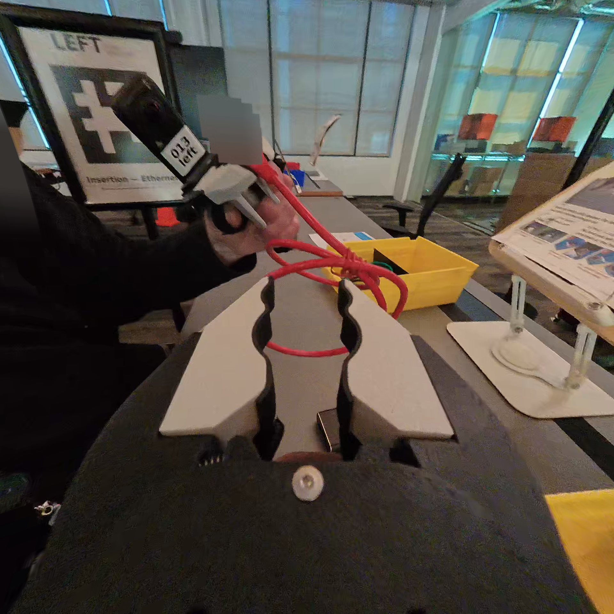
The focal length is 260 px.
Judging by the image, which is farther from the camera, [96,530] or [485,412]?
[485,412]

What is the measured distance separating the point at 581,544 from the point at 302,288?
574 millimetres

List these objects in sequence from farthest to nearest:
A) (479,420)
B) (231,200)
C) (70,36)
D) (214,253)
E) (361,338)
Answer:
(70,36), (214,253), (231,200), (361,338), (479,420)

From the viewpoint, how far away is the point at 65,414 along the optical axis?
27.3 centimetres

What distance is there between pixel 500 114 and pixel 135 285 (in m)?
6.429

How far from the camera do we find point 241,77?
4160 mm

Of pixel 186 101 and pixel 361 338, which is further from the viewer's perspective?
pixel 186 101

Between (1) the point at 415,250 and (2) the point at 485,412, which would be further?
(1) the point at 415,250

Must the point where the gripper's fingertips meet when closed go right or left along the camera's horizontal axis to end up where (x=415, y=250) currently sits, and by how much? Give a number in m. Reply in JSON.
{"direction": "right", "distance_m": 0.314}

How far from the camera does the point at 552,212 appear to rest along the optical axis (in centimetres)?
44.3

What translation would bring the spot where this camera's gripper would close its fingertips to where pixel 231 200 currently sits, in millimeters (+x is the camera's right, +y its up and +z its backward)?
(-61, 70, -53)

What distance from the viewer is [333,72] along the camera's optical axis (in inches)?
168.37

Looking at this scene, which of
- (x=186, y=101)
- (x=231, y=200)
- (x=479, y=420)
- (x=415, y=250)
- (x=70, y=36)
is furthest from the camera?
(x=186, y=101)

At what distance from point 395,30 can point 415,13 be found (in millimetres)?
325

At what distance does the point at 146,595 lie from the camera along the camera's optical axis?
0.122ft

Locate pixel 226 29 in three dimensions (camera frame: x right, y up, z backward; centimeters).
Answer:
(-119.8, 413.6, -383.6)

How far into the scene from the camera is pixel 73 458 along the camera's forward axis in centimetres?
27.1

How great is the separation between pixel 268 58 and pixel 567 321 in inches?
206.23

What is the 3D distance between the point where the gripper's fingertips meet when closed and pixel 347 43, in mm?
5785

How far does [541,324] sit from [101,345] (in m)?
2.384

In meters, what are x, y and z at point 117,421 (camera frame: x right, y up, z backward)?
(-0.047, -0.028, -0.064)

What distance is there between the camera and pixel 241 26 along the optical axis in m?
3.848

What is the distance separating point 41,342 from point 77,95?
493mm

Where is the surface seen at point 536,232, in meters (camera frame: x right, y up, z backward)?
(0.388, 0.126, -0.435)

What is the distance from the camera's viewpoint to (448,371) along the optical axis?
0.259 feet

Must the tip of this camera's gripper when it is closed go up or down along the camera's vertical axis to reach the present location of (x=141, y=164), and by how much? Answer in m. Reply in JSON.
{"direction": "up", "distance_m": 0.290}

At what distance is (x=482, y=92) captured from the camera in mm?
4355
